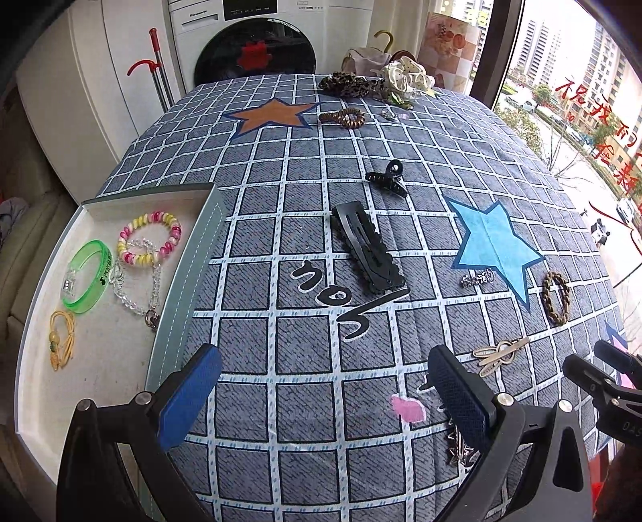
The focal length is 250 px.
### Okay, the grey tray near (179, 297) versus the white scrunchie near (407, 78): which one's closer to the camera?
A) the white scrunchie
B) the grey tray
B

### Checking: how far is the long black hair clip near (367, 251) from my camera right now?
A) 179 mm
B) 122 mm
A

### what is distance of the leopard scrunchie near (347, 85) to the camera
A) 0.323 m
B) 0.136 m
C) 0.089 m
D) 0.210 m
A

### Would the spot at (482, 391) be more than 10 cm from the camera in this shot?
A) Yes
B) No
B

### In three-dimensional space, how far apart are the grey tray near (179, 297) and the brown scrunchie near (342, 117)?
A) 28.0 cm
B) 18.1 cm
A

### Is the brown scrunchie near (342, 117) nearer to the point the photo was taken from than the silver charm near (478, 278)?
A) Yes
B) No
B

